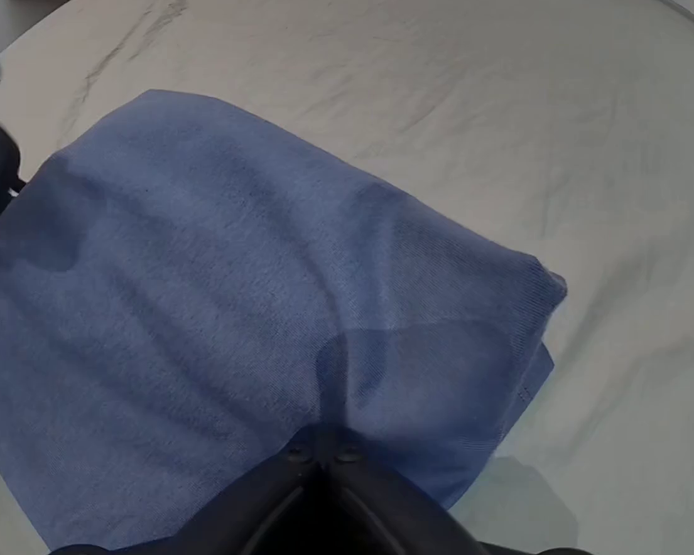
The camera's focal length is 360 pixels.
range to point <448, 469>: 10.7 centimetres
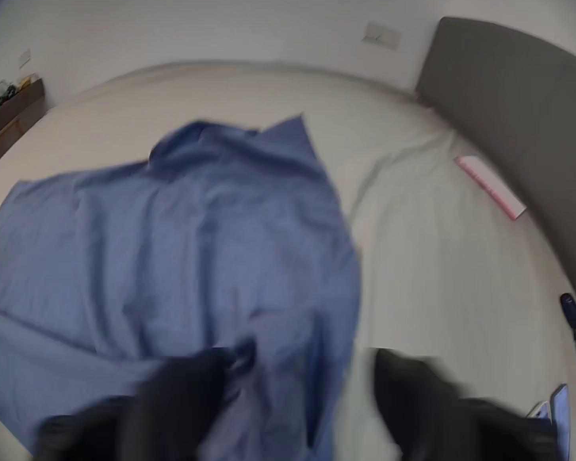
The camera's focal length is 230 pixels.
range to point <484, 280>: 20.8 centimetres
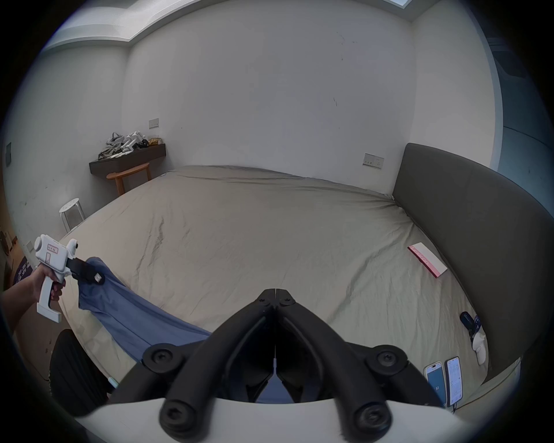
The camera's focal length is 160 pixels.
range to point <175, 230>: 56.6 centimetres
